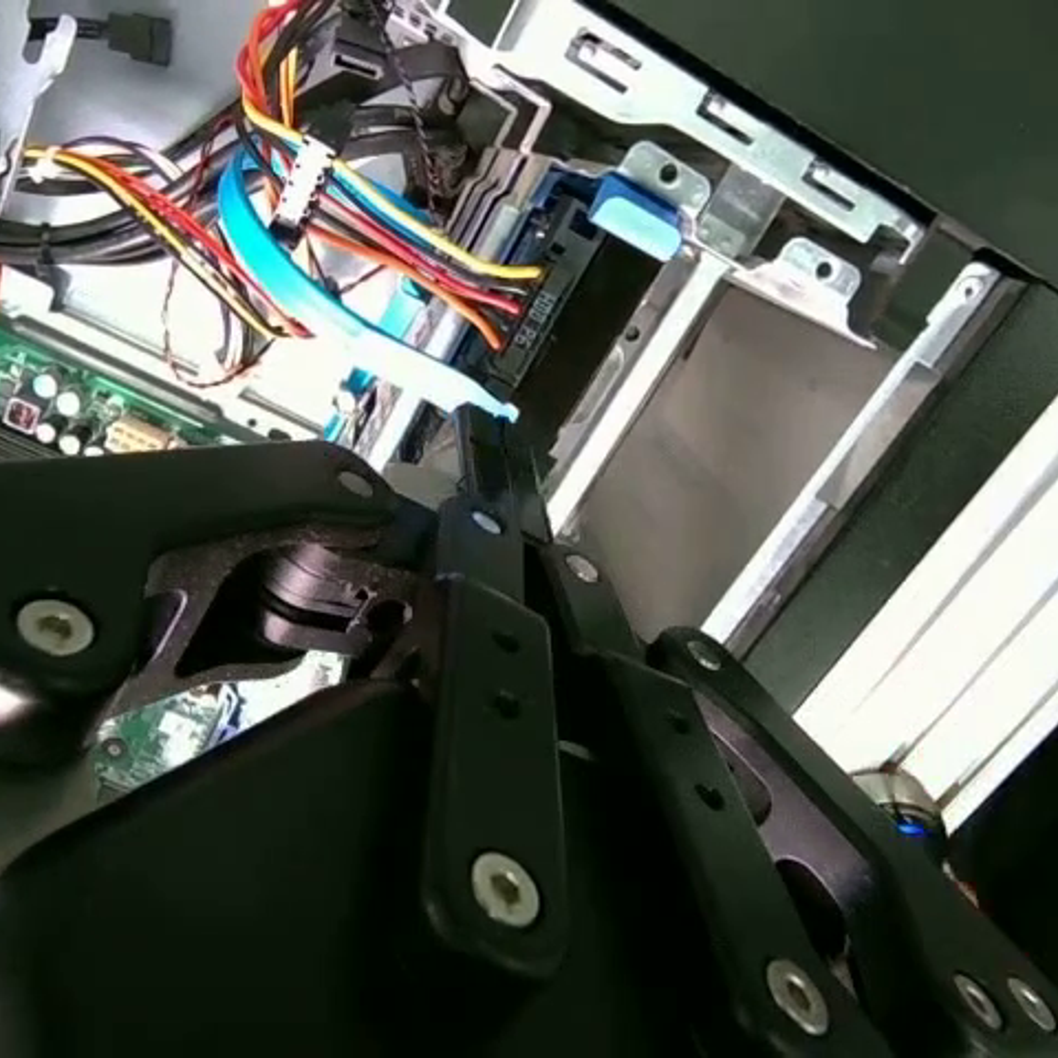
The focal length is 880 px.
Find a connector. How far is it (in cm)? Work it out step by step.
Pixel: (144, 38)
Edge pixels: (109, 34), (172, 43)
Span in the image = sqrt((172 - 109)^2 + (43 - 34)^2) = 64 px
Real span ≈ 2.0 cm
Distance = focal length * real span / span in the image = 880 * 2.0 / 64 = 27.5 cm
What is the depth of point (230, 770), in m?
0.07
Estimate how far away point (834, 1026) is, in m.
0.07
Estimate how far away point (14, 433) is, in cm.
31.4
